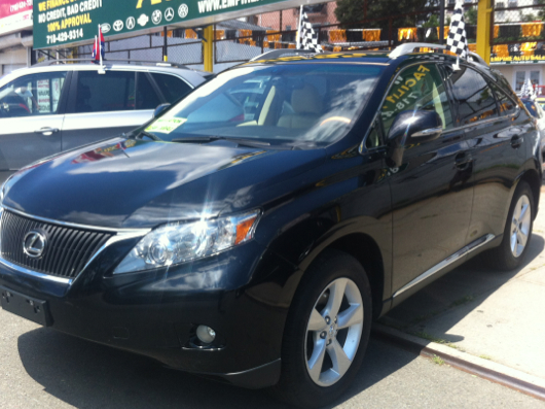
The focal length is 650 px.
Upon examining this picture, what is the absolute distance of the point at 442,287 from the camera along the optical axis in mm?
5225

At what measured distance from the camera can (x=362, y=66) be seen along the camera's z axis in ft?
13.4

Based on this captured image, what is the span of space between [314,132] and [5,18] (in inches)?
961

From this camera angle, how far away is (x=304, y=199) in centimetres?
302

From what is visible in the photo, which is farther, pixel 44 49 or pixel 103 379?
pixel 44 49

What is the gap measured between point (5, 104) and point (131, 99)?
4.63ft

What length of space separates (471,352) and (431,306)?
0.84m

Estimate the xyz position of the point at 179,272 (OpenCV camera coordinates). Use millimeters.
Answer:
(-394, 287, 2721)

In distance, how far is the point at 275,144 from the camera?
358 centimetres

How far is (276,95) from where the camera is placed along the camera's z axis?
421 cm

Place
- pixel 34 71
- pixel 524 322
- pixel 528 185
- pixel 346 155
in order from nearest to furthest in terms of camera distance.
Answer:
pixel 346 155 < pixel 524 322 < pixel 528 185 < pixel 34 71

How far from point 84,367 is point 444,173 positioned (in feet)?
8.11

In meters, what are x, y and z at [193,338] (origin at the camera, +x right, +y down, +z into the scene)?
(-0.34, 0.58, 2.77)

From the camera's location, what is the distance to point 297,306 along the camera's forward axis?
2942 millimetres

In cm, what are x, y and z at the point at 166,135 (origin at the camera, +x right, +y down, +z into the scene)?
(-68, -44, 412)

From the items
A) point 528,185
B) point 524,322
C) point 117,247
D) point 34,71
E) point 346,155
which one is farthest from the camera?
point 34,71

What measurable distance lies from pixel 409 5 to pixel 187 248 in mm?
27672

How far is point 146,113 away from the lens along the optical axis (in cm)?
769

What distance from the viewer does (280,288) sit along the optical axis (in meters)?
2.81

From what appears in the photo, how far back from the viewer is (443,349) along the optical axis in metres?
3.95

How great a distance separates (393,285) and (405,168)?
2.22ft

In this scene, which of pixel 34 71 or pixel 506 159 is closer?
pixel 506 159

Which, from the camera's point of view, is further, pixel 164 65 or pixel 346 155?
pixel 164 65
